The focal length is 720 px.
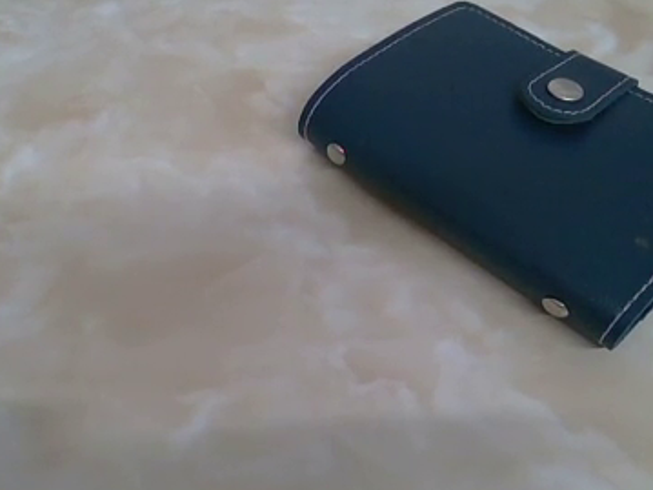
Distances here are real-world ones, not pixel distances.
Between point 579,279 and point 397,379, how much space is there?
50 mm

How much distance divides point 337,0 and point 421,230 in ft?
0.386

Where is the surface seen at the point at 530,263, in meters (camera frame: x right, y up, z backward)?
(0.050, -0.005, -0.183)

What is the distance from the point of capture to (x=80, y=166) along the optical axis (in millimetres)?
217

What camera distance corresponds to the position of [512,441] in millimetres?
165

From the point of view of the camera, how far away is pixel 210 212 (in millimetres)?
207

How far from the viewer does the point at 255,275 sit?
7.56 inches

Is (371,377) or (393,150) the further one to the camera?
(393,150)

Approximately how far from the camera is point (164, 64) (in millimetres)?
251

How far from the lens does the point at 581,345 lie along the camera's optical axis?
0.600ft

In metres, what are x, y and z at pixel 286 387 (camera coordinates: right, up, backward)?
(-0.010, -0.034, -0.171)

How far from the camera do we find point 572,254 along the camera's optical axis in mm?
182

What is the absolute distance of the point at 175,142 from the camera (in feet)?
0.739

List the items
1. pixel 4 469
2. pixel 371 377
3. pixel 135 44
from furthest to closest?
1. pixel 135 44
2. pixel 371 377
3. pixel 4 469

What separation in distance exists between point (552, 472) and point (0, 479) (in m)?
0.123

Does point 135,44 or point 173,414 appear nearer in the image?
point 173,414

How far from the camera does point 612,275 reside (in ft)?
0.582

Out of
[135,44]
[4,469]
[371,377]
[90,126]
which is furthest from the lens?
[135,44]

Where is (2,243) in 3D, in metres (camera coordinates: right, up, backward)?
(-0.092, 0.001, -0.195)

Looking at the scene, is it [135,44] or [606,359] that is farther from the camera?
[135,44]

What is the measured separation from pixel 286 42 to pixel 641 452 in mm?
175

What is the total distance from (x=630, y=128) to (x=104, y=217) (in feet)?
0.488

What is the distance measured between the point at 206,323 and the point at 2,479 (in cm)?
6.1
